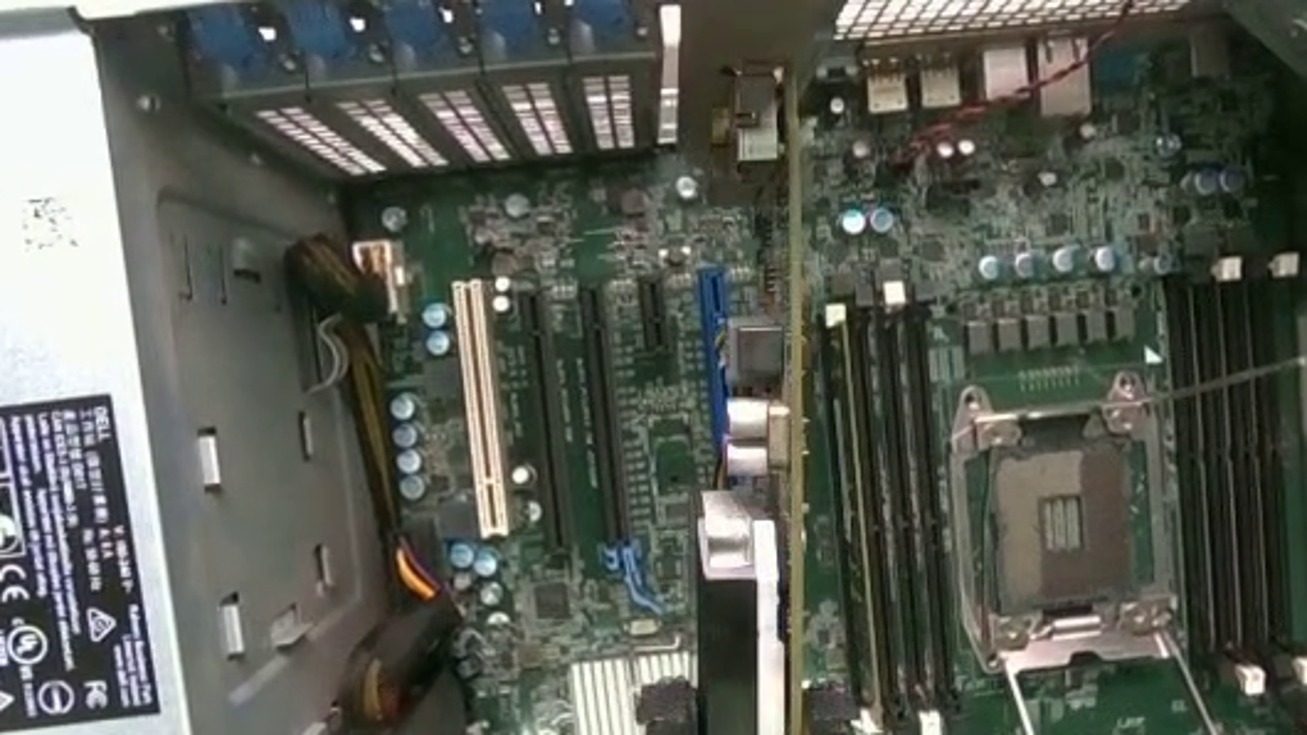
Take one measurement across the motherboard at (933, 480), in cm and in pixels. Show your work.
Real span ~ 30.8 cm
Edge pixels: (438, 530), (1297, 445)
Span in the image = sqrt((1297 - 438)**2 + (530 - 445)**2) = 863 px
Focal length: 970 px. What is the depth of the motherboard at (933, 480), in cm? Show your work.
Distance = focal length * real span / span in the image = 970 * 30.8 / 863 = 34.6 cm
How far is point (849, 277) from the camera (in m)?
0.336
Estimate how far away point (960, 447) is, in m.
0.343
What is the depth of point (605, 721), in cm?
34.2
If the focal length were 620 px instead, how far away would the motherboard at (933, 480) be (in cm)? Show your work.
Distance = focal length * real span / span in the image = 620 * 30.8 / 863 = 22.1 cm
